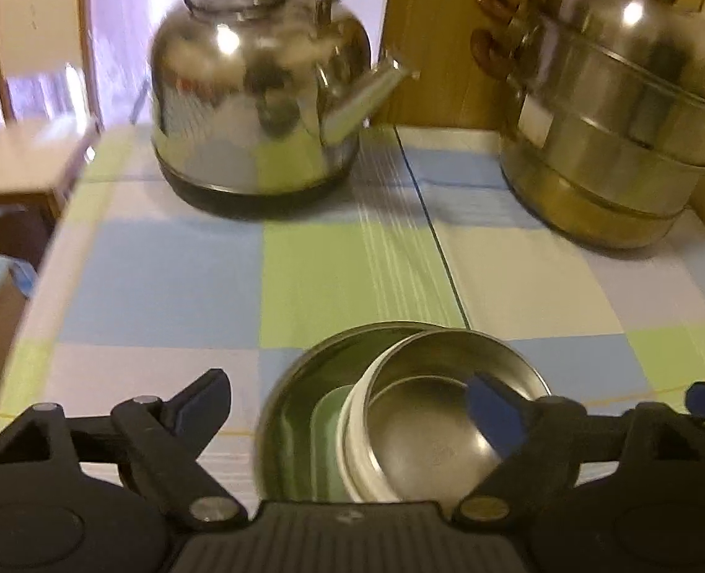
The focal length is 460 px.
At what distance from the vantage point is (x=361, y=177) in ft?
1.689

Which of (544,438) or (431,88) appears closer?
(544,438)

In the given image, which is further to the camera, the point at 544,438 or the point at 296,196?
the point at 296,196

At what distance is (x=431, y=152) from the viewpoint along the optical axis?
0.566 metres

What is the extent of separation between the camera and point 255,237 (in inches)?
16.81

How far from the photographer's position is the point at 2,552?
0.135 ft

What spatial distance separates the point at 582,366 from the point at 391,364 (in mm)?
224

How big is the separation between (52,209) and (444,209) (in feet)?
3.382

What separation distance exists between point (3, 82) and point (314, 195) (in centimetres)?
136.2

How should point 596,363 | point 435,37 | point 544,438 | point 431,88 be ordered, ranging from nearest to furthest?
point 544,438 < point 596,363 < point 435,37 < point 431,88

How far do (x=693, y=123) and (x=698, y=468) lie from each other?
429 millimetres

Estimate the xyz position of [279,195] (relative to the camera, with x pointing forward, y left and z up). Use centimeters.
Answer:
(42.8, 7.0, 8.6)

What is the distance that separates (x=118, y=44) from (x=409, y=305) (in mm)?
1311

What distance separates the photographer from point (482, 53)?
1.415 ft

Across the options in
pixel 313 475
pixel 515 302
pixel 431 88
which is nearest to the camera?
pixel 313 475

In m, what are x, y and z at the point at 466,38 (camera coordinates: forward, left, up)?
(0.511, -0.144, 0.310)

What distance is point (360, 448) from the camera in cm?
20.8

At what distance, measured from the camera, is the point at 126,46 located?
115.8 cm

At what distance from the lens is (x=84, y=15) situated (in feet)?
3.250

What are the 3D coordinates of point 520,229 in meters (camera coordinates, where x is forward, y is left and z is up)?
(0.485, -0.186, 0.062)

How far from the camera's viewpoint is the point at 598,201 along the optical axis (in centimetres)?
42.2

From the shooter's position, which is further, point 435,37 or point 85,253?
point 435,37

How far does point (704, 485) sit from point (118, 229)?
0.463m
